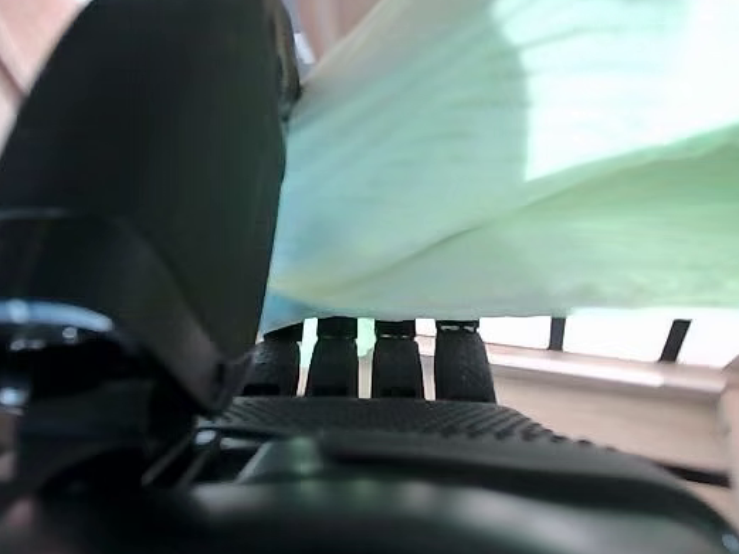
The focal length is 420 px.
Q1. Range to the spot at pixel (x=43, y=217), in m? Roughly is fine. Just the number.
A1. 0.05

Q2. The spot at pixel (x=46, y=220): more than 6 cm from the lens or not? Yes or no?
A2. no

